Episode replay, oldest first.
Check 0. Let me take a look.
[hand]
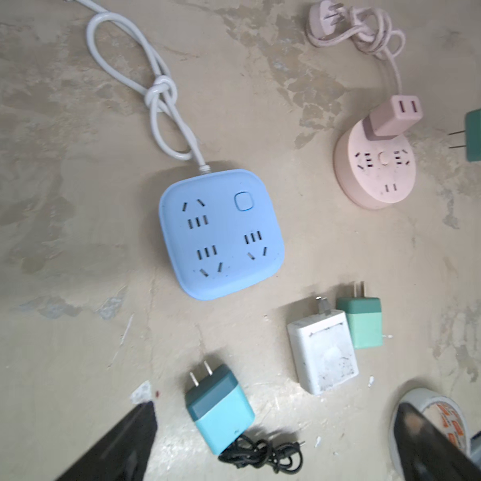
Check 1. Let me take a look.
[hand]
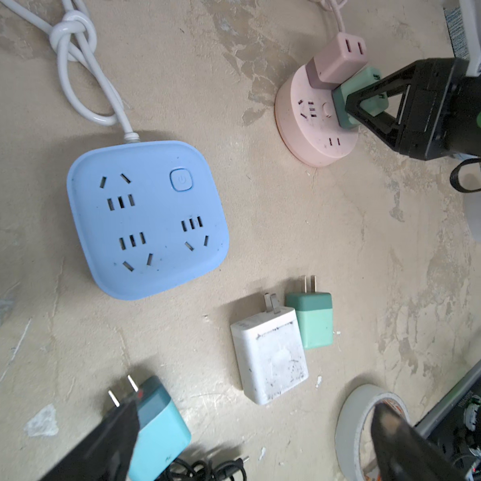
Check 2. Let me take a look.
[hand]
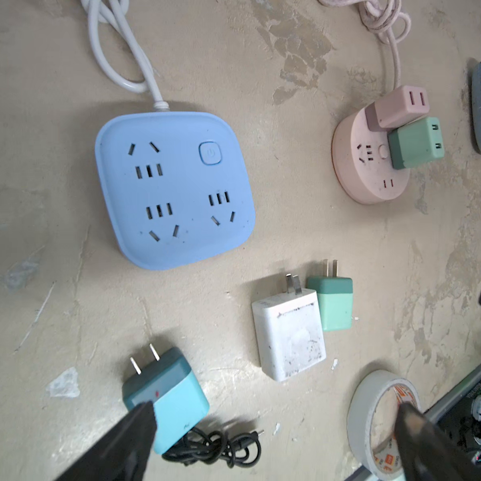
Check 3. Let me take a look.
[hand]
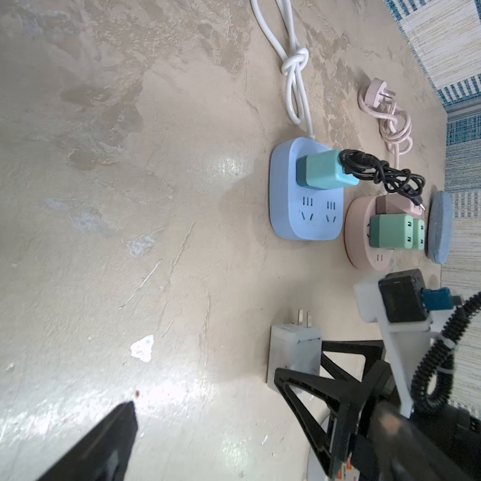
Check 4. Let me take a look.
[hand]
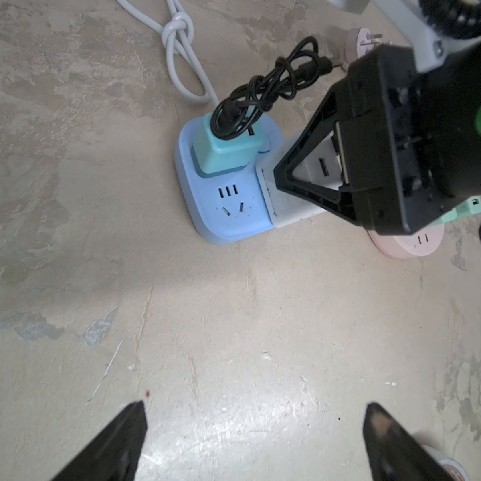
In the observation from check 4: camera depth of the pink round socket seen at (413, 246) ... 290 mm
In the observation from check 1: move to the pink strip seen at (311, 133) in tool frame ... 62 mm to the right, 49 mm up and 230 mm forward
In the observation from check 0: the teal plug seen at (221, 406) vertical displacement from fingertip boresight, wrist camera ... 121 mm down
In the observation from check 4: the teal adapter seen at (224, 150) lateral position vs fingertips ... 18 mm to the left
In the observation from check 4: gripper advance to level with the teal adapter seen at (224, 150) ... 121 mm
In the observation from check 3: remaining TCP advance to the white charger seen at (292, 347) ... 123 mm
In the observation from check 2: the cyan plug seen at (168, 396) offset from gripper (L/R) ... 67 mm to the left
